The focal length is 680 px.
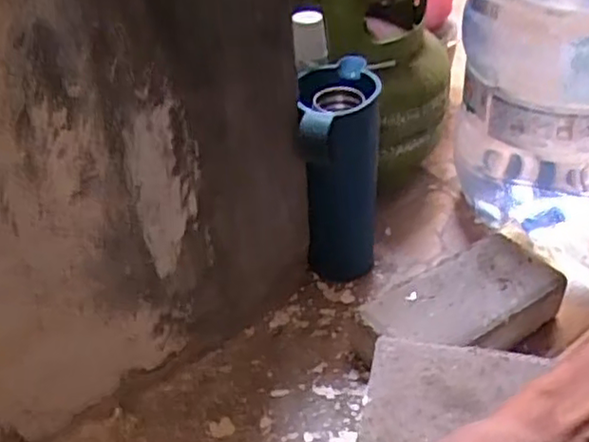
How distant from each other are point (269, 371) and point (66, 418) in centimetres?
19.6

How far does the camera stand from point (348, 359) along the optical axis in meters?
0.693

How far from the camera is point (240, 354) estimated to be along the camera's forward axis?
0.710 metres

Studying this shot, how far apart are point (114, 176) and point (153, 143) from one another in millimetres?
41

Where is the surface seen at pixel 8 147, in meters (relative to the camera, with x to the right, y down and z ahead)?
(-0.197, -0.050, 0.492)

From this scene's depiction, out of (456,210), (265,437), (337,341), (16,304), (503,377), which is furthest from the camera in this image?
(456,210)

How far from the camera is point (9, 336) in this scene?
0.565 meters

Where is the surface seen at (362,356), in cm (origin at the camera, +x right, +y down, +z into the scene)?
(7.0, 14.1, 69.3)

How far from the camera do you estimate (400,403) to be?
43.2 centimetres

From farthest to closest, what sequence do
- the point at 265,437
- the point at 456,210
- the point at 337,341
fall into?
the point at 456,210 → the point at 337,341 → the point at 265,437

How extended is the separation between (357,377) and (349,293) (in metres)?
0.126

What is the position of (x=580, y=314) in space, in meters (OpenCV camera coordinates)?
(0.315, 0.102, 0.721)

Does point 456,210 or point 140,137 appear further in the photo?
point 456,210

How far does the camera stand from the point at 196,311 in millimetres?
689

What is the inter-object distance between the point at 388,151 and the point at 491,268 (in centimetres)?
21.2

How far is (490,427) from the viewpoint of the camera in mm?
296

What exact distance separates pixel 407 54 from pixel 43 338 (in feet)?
1.719

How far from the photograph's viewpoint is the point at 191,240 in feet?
2.072

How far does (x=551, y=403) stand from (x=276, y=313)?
18.49 inches

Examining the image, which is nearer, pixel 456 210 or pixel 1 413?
pixel 1 413

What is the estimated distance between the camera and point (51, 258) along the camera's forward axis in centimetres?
55.4

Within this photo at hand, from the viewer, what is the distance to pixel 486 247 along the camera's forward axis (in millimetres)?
727

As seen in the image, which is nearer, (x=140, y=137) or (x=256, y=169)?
(x=140, y=137)
